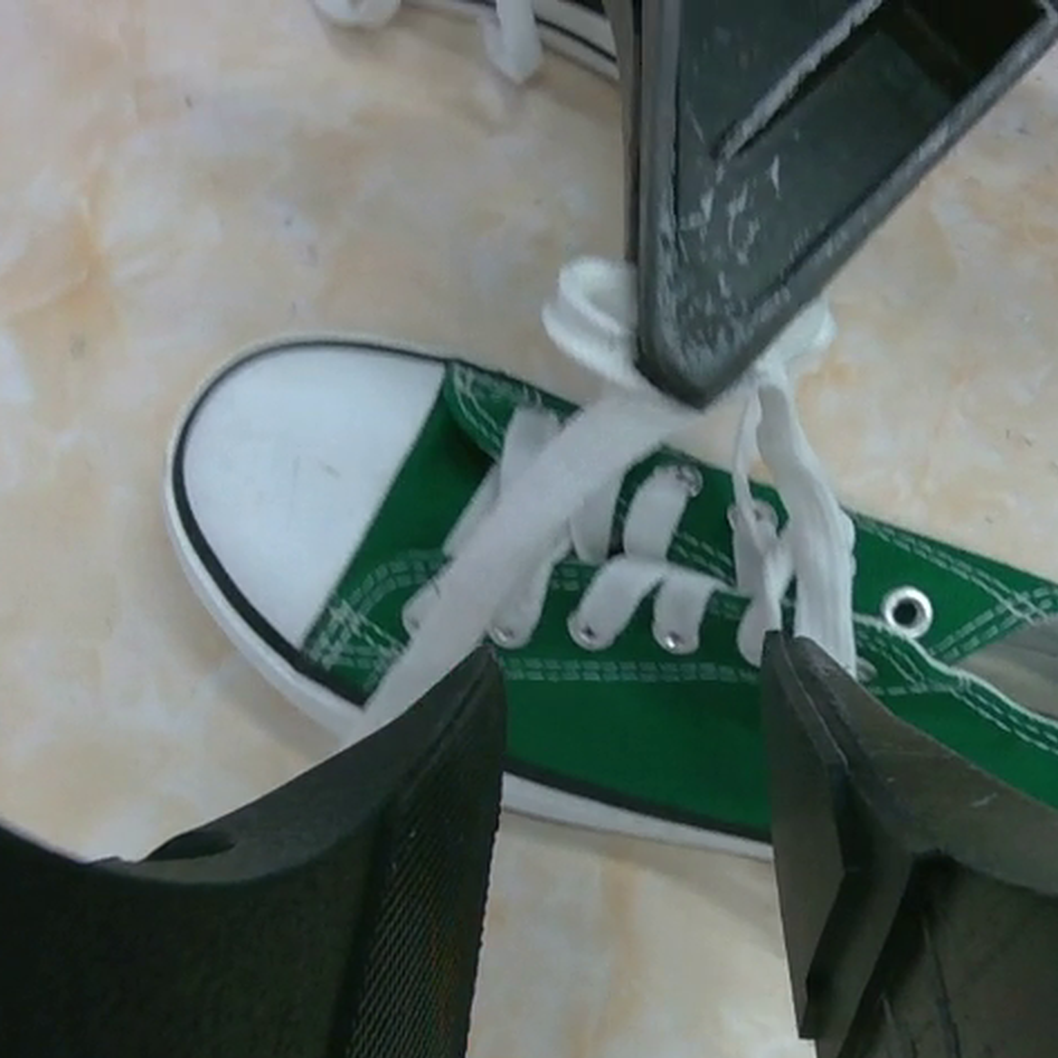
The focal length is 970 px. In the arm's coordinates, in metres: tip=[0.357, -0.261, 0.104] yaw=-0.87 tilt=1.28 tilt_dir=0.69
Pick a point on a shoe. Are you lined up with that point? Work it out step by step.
Shoe: at (421, 513)
Going straight down, the gripper lands at: (635, 735)
Gap right in the picture ≈ -0.046 m
Gap up in the picture ≈ 0.044 m
Picture right, in the arm's axes = (cos(yaw), sin(yaw)) = (cos(-0.87), sin(-0.87)) = (0.645, -0.764)
Picture up, in the arm's axes = (-sin(yaw), cos(yaw)) = (0.764, 0.645)
Move = gap right × picture right + gap up × picture up = -0.046 × (0.645, -0.764) + 0.044 × (0.764, 0.645) = (0.004, 0.064) m
New position = tip + move = (0.357, -0.261) + (0.004, 0.064) = (0.361, -0.197) m
Length of the move = √(0.004² + 0.064²) = 0.064 m
Lined up (within 0.02 m)? 0.064 ≥ 0.02, so no
